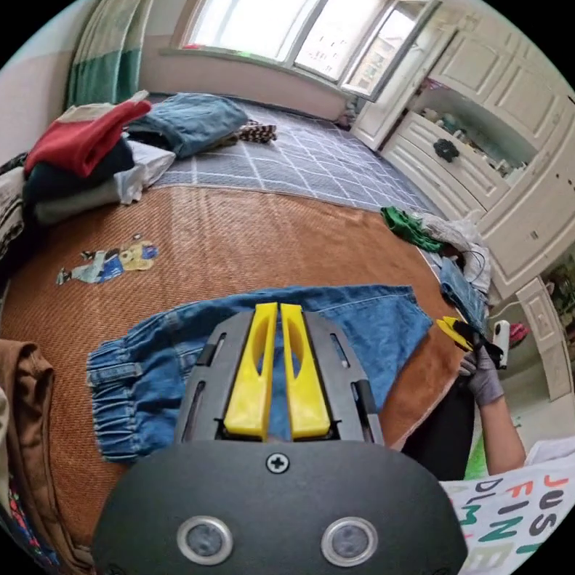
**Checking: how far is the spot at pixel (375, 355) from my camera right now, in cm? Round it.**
Around 40cm.

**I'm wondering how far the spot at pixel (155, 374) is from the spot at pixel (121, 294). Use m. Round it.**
Around 0.18m.

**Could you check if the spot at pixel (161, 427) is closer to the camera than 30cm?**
Yes.

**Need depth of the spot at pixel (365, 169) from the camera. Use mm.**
Around 1415mm.

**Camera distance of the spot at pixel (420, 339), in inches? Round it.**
Around 20in.

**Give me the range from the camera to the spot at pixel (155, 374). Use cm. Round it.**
Around 21cm.

